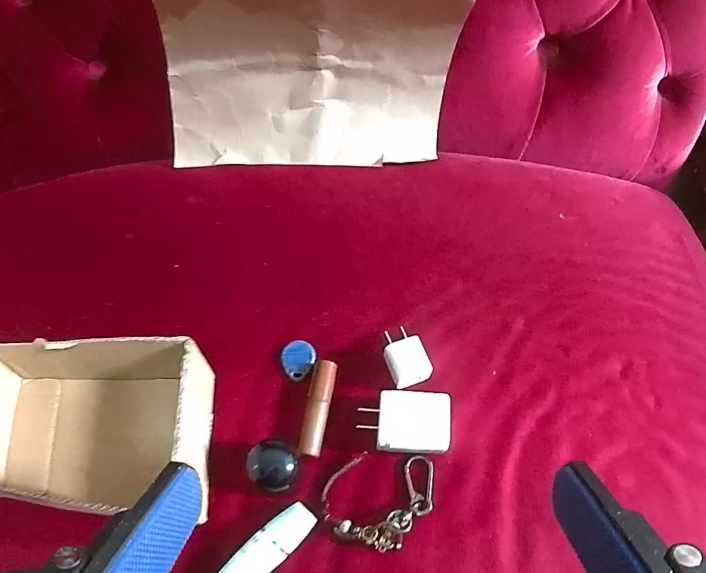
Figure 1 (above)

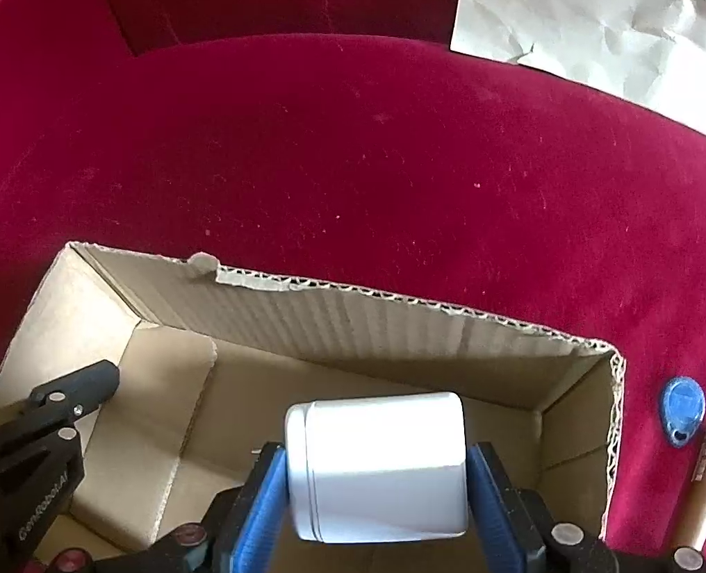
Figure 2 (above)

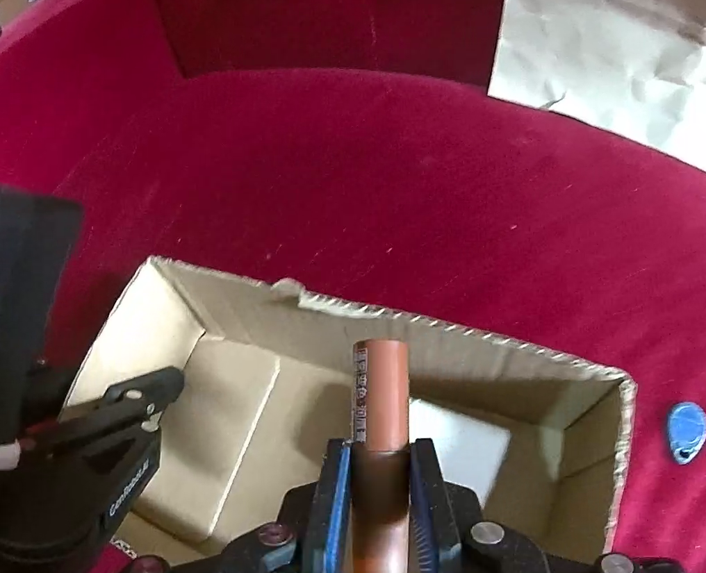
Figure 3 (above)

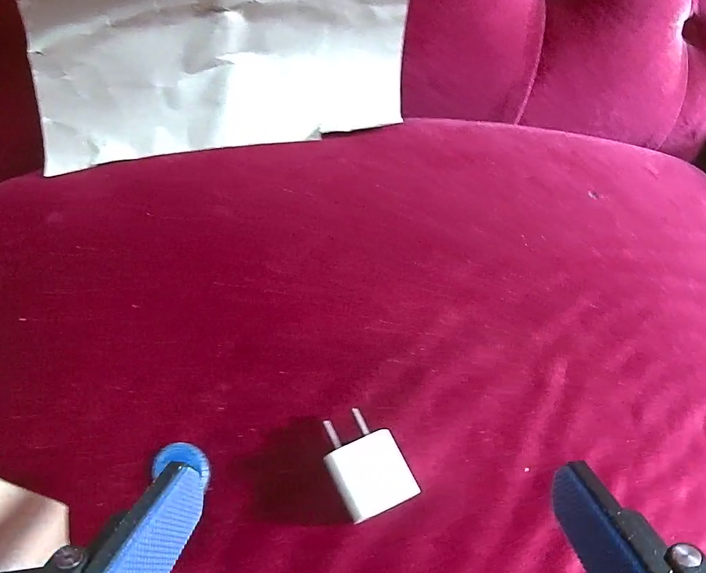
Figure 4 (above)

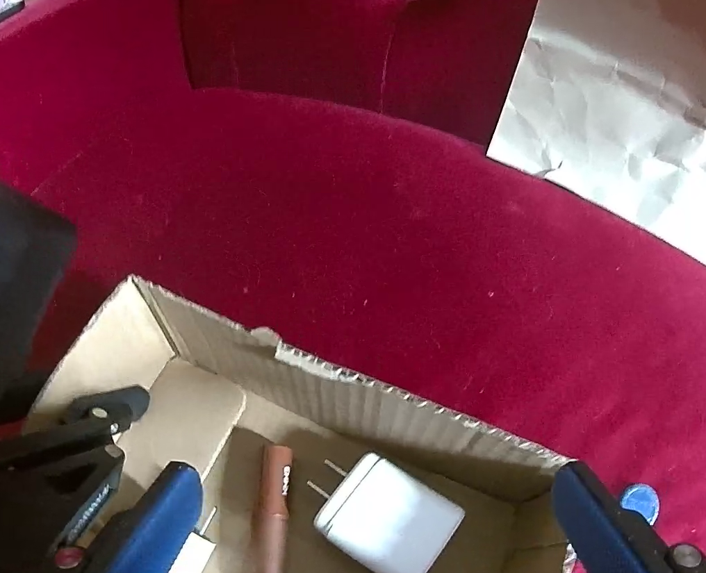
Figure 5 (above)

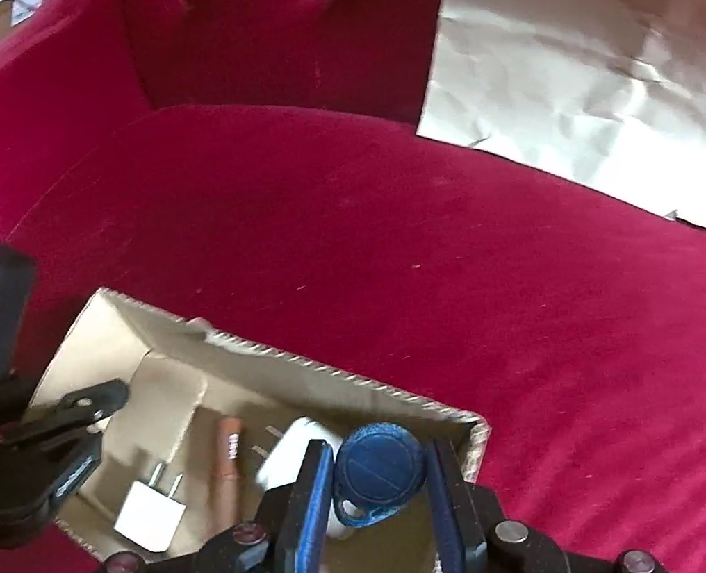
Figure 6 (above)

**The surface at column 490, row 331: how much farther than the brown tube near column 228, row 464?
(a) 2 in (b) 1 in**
a

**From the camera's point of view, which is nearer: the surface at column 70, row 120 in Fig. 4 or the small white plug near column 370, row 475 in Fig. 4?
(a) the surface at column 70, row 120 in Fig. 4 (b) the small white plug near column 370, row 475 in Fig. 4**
b

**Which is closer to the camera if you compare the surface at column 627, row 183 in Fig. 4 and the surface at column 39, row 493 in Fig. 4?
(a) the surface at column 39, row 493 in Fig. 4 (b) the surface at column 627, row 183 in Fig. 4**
a

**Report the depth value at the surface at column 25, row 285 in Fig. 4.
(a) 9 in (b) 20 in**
a

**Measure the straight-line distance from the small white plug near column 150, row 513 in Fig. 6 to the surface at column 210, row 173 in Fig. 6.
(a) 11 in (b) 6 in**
a

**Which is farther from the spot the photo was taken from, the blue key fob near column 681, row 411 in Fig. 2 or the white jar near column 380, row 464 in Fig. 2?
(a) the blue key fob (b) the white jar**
a

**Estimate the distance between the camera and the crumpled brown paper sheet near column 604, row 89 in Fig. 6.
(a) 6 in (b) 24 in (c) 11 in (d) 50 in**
c

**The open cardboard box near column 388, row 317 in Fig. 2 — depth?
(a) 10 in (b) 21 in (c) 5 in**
c

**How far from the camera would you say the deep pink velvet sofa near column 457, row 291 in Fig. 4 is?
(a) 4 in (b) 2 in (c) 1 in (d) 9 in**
d

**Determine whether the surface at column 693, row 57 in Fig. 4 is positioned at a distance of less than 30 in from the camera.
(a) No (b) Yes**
b

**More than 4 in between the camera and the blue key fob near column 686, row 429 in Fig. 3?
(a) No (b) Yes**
b

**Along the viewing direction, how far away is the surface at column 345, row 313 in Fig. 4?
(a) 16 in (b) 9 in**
b

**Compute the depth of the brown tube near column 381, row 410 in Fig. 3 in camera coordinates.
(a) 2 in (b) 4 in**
b

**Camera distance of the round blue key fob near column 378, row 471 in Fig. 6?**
4 in

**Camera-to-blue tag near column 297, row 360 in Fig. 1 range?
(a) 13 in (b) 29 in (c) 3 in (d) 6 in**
a

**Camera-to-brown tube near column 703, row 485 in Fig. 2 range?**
5 in

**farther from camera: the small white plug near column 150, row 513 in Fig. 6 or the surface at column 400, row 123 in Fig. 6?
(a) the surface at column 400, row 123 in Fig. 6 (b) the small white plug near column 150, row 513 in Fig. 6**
a

